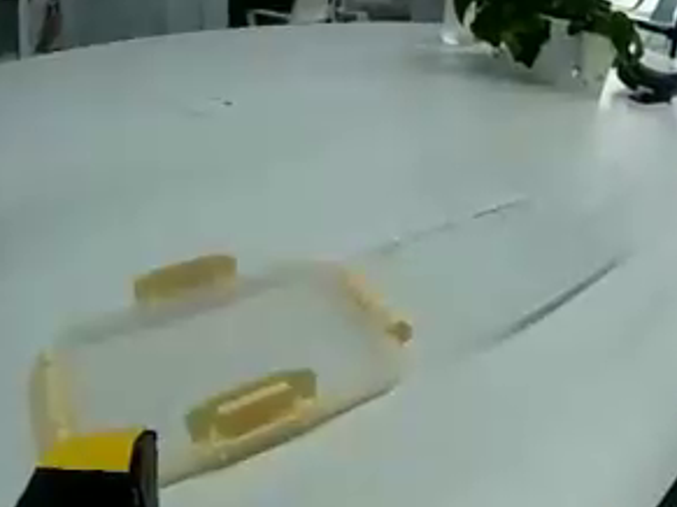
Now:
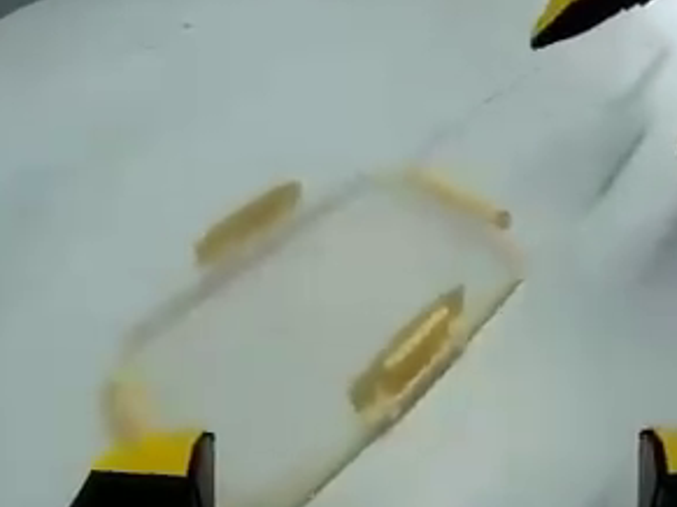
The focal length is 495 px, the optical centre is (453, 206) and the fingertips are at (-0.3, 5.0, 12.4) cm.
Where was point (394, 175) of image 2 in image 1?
[325, 272]
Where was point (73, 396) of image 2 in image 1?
[14, 358]
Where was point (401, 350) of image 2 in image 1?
[234, 402]
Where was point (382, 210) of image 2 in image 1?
[302, 299]
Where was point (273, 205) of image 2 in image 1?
[209, 270]
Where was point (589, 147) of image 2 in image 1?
[520, 289]
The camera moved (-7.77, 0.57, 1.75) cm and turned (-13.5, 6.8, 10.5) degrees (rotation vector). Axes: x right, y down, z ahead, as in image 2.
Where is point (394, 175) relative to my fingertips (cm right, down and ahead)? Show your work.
In image 1: (325, 272)
Lens distortion: small
With the camera's turn undone = (325, 272) rotated by (13.5, -6.8, -10.5) degrees = (266, 184)
Shift in x = 266 − 394 = -128 px
Pixels from centre = 266 − 453 = -187 px
Depth = (focal length × move right − pixels from centre × move ahead) ÷ shift = (495 × (-7.77) − (-187) × 1.75) ÷ (-128) = (-3846.15 − (-327.25)) ÷ (-128) = -3518.9 ÷ (-128) = 27.5 cm
Right of the camera = (x − centre x) × depth ÷ focal length = (394 − 453) × 27.5 ÷ 495 = -3.3 cm
Down from the camera = (y − centre y) × depth ÷ focal length = (175 − 206) × 27.5 ÷ 495 = -1.7 cm
Offset = (right, down, depth) − fingertips = (-3.3, -1.7, 27.5) − (-0.3, 5.0, 12.4) = (-3.0, -6.7, 15.1) cm
Would the fingertips close on that exact spot? no
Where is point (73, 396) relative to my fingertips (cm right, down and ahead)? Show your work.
In image 1: (14, 358)
Lens distortion: too large to triangulate
Estimated depth ≈ 14.8 cm
Right of the camera ≈ -15.8 cm
Down from the camera ≈ 7.9 cm
Offset = (right, down, depth) − fingertips = (-15.8, 7.9, 14.8) − (-0.3, 5.0, 12.4) = (-15.5, 2.9, 2.4) cm
Would the fingertips close on that exact spot? no
